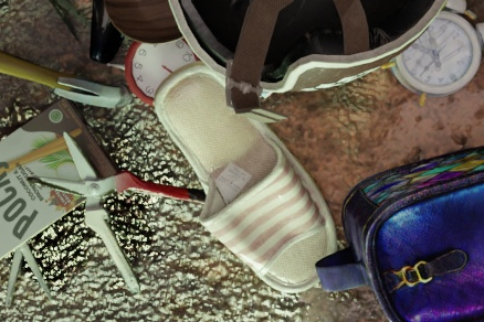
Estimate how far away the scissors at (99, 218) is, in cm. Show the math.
Edges: (63, 133), (137, 292)
Real size parallel to the image plane ~ 18.1 cm
Size in pixels = sqrt((137 - 63)**2 + (292 - 133)**2) = 175 px
Focal length ~ 1010 px
Depth = focal length * real size / size in pixels = 1010 * 18.1 / 175 = 104.5 cm
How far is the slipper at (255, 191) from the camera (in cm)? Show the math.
Edges: (171, 74), (315, 287)
Real size parallel to the image plane ~ 25.6 cm
Size in pixels = sqrt((315 - 171)**2 + (287 - 74)**2) = 257 px
Depth = focal length * real size / size in pixels = 1010 * 25.6 / 257 = 100.6 cm
